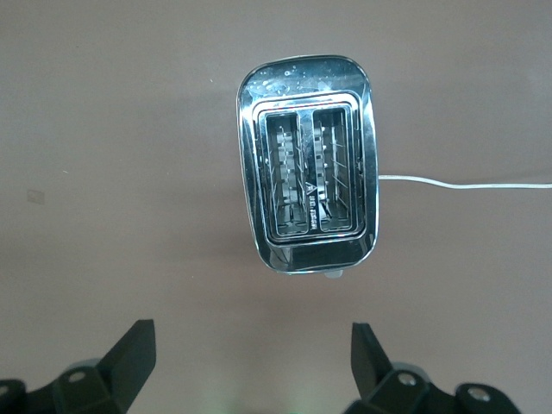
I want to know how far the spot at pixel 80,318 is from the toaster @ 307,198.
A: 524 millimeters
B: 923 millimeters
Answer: A
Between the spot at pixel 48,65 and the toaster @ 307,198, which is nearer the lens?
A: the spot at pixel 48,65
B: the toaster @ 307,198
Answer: B
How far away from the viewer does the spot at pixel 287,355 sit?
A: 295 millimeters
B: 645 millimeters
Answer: B
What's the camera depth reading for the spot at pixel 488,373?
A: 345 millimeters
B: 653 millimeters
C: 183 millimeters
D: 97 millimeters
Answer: B
